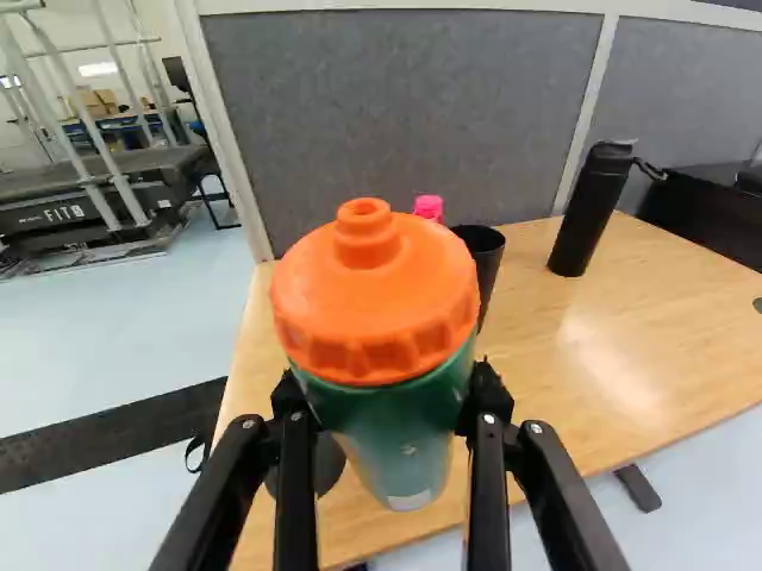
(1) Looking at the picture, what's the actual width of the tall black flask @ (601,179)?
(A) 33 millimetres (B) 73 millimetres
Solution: B
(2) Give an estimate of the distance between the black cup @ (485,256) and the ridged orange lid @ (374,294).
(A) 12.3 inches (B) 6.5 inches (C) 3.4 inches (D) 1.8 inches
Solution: A
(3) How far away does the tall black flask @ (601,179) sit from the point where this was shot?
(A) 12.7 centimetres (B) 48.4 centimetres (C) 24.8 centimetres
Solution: B
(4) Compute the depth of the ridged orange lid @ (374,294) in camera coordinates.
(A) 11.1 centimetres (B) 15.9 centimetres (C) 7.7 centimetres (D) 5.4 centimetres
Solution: C
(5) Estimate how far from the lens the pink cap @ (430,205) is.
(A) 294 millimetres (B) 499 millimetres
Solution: B
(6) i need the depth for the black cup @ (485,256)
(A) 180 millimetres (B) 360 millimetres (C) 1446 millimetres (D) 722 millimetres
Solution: B
